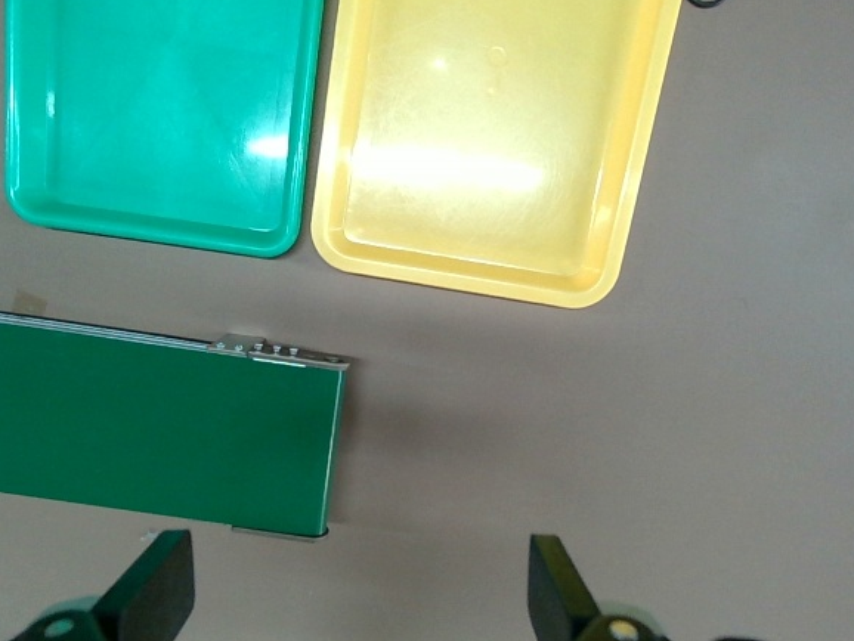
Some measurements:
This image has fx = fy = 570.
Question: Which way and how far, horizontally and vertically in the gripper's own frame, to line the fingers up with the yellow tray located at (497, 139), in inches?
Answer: Right: 3.7 inches, up: 7.6 inches.

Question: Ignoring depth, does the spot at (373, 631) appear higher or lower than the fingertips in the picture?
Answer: Lower.

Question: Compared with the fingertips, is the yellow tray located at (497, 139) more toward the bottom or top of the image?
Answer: Top.

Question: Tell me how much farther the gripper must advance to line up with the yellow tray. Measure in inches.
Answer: About 13.8 inches.

